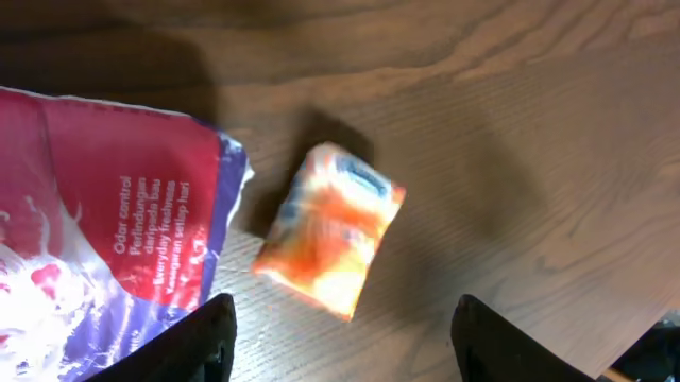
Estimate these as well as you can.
[INFO] remaining fingertip advance to the orange tissue pack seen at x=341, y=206: 8 cm.
